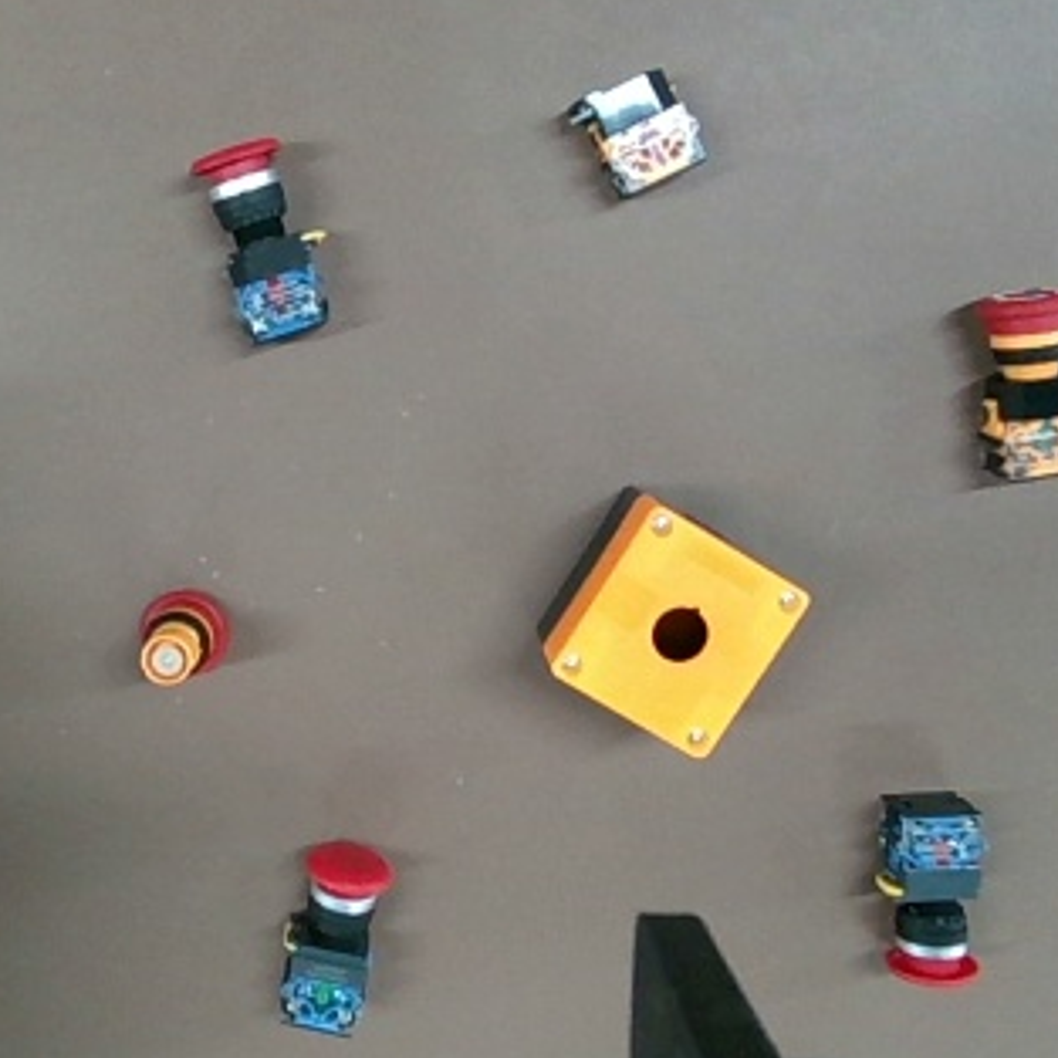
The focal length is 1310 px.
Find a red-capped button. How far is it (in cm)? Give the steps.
Pixel: (343, 870)
Edges: (309, 872), (393, 872)
Span in the image = 393 - 309 = 84 px
Real span: about 3.7 cm
Distance from the camera = focal length * real span / span in the image = 1310 * 3.7 / 84 = 57.7 cm
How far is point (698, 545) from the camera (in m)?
0.498
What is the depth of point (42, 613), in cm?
57.4
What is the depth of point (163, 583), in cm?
57.0
